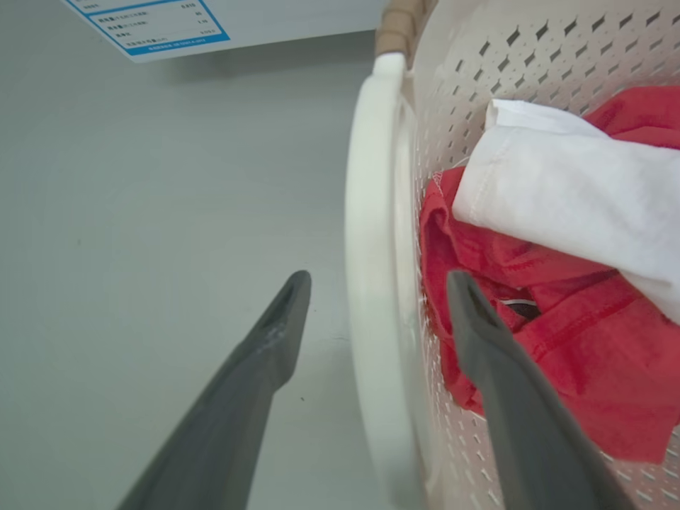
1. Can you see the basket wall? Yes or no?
yes
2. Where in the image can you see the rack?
not in frame
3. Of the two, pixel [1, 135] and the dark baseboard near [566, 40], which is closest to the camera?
not in view
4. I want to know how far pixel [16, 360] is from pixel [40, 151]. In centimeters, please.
around 17 cm
